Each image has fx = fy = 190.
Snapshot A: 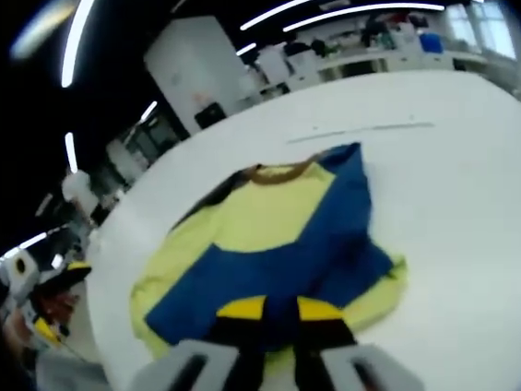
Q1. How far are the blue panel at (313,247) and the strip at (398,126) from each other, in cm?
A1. approx. 27.4cm

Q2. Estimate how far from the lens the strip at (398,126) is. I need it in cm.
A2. approx. 25.1cm

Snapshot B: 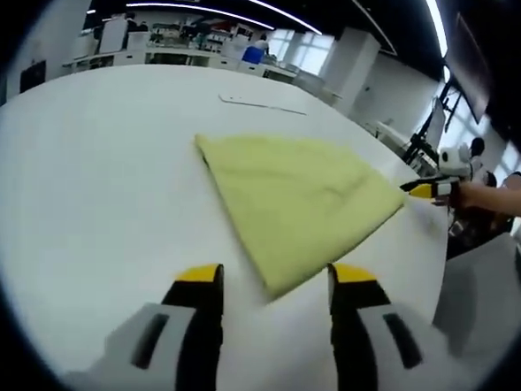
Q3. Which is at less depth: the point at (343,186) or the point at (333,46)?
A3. the point at (343,186)

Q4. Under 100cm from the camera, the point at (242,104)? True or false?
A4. true

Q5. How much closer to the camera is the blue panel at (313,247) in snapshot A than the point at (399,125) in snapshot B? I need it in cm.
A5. 331.2cm

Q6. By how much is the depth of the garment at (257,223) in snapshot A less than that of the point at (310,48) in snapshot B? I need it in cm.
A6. 417.7cm

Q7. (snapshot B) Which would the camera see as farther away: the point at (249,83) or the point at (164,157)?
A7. the point at (249,83)

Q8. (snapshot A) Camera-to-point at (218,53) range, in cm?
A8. approx. 232.1cm

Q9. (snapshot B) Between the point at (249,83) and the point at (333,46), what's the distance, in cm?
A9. approx. 541.5cm

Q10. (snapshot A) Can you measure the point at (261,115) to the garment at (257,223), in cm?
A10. approx. 62.5cm

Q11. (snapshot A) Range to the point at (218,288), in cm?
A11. approx. 13.6cm

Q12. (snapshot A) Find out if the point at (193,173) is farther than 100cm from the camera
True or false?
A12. false

